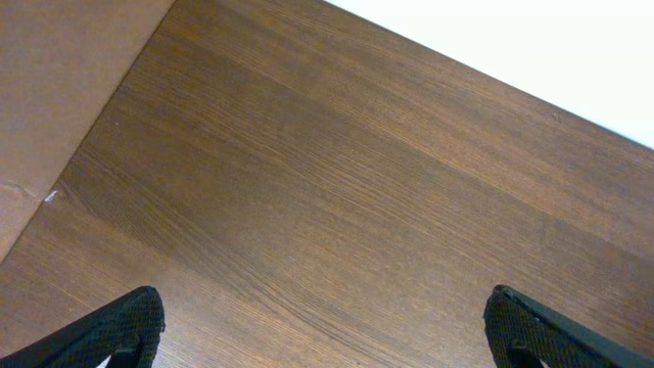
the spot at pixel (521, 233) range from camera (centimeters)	43.4
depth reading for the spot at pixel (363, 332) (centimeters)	41.2
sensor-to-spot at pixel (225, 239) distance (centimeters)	43.1
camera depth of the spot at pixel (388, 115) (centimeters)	46.3
